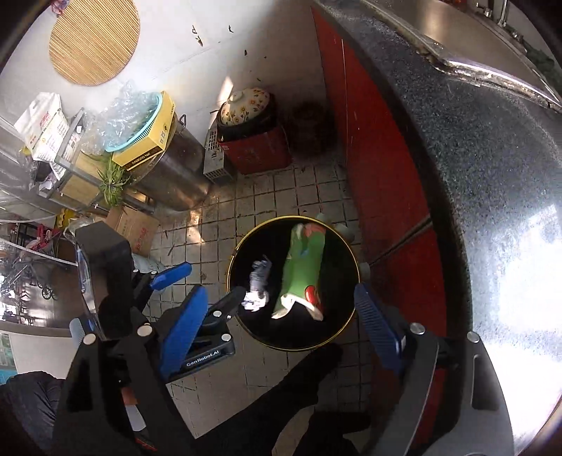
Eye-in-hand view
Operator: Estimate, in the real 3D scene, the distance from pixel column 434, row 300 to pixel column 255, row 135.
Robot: 30.9 inches
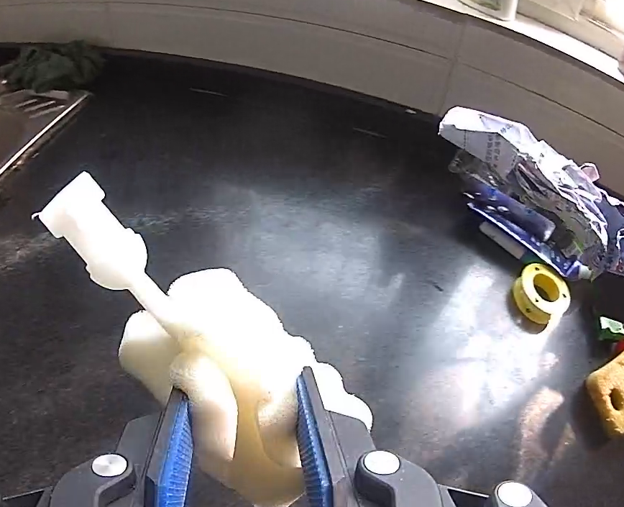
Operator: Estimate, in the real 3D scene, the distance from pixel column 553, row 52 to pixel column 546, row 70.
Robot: 0.9 inches
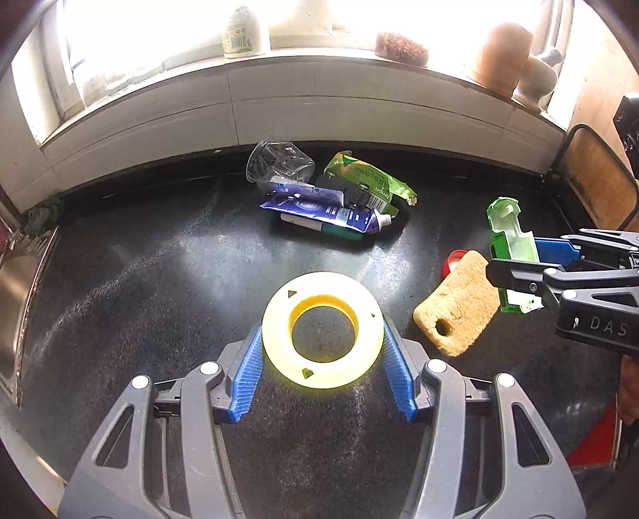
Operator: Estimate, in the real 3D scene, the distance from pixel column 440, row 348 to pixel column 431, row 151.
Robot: 12.1 inches
